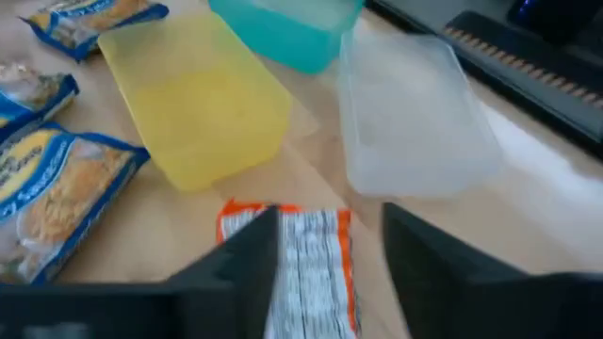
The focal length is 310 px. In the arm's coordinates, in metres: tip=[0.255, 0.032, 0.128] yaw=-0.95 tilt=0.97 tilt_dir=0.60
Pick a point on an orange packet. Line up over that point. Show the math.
Orange packet: pixel (301, 268)
Where the gripper would land: (308, 305)
Gap right in the picture ≈ -0.005 m
Gap up in the picture ≈ 0.027 m
Picture right, in the arm's axes = (cos(yaw), sin(yaw)) = (cos(-0.95), sin(-0.95)) = (0.582, -0.813)
Picture up, in the arm's axes = (-sin(yaw), cos(yaw)) = (0.813, 0.582)
Move = gap right × picture right + gap up × picture up = -0.005 × (0.582, -0.813) + 0.027 × (0.813, 0.582) = (0.019, 0.020) m
Target = tip + move = (0.255, 0.032) + (0.019, 0.020) = (0.274, 0.052) m
Length of the move = √(0.019² + 0.020²) = 0.028 m
Already lined up (within 0.02 m)? 0.028 ≥ 0.02, so no
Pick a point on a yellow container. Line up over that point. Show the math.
Yellow container: pixel (197, 94)
Where the gripper would land: (308, 305)
Gap right in the picture ≈ -0.127 m
Gap up in the picture ≈ 0.227 m
Picture right, in the arm's axes = (cos(yaw), sin(yaw)) = (cos(-0.95), sin(-0.95)) = (0.582, -0.813)
Picture up, in the arm's axes = (-sin(yaw), cos(yaw)) = (0.813, 0.582)
Move = gap right × picture right + gap up × picture up = -0.127 × (0.582, -0.813) + 0.227 × (0.813, 0.582) = (0.111, 0.235) m
Target = tip + move = (0.255, 0.032) + (0.111, 0.235) = (0.366, 0.267) m
Length of the move = √(0.111² + 0.235²) = 0.260 m
Already lined up (within 0.02 m)? 0.260 ≥ 0.02, so no
